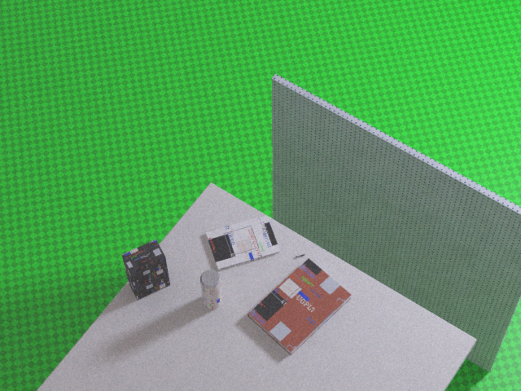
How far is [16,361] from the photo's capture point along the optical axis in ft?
12.997

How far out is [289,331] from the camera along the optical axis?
10.012 ft

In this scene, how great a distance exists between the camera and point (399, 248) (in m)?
3.651

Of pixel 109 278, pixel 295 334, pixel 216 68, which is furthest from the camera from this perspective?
pixel 216 68

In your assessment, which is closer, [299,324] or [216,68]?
[299,324]

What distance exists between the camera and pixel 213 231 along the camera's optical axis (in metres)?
3.226

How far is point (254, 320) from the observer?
3.087 metres

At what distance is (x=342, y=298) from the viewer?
310.1 cm

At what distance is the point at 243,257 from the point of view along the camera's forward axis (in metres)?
3.183

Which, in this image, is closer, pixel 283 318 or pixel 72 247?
pixel 283 318

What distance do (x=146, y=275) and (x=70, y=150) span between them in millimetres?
1481

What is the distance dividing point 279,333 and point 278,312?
0.202ft

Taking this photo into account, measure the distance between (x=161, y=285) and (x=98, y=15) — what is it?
6.375 ft

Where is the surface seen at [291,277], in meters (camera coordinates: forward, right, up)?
(3.136, 0.085, -0.221)

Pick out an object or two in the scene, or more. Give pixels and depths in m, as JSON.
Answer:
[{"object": "can", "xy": [211, 289], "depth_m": 3.009}, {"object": "book", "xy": [299, 306], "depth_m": 3.090}]

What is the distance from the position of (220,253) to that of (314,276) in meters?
0.269

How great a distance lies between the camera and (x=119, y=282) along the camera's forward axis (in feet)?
13.498

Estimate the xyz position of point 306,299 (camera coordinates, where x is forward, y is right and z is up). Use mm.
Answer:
(3101, 123, -278)
